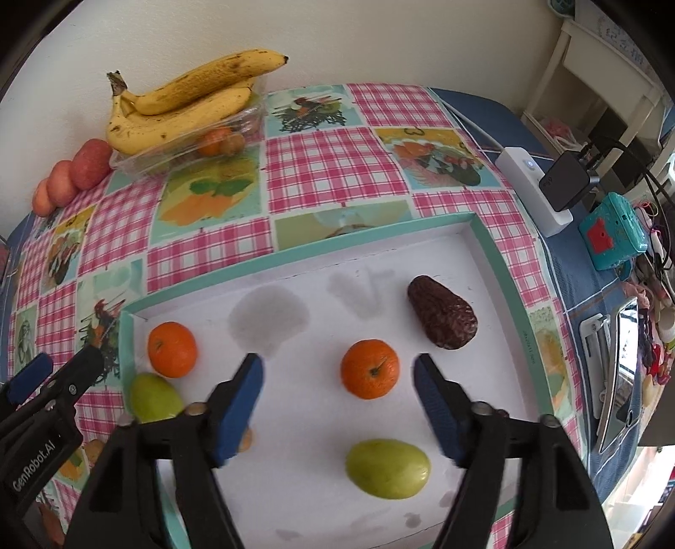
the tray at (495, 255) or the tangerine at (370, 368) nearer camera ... The tangerine.
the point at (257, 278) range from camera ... 18 cm.
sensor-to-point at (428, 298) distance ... 16 cm.
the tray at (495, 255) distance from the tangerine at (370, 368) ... 13 cm.
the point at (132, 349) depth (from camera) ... 15 cm.
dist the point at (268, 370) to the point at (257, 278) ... 7 cm.
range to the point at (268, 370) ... 16 cm.
